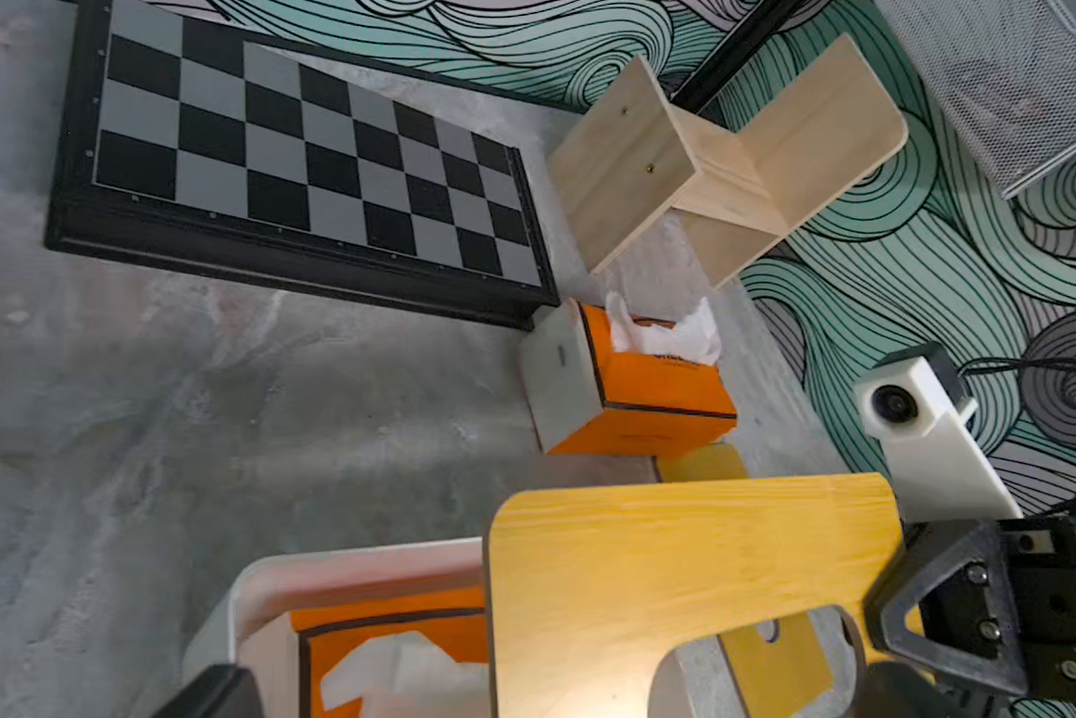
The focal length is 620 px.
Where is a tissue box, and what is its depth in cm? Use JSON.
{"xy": [620, 404], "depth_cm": 42.3}
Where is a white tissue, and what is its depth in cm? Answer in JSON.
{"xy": [423, 690], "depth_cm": 24.3}
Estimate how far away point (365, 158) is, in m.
0.433
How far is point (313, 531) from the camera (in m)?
0.333
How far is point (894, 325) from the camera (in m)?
0.756
